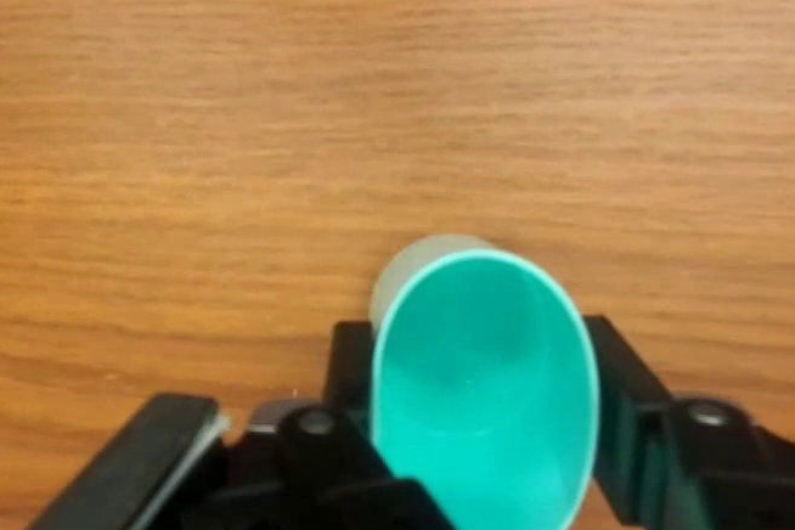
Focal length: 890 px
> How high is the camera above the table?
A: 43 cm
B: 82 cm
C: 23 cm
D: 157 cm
C
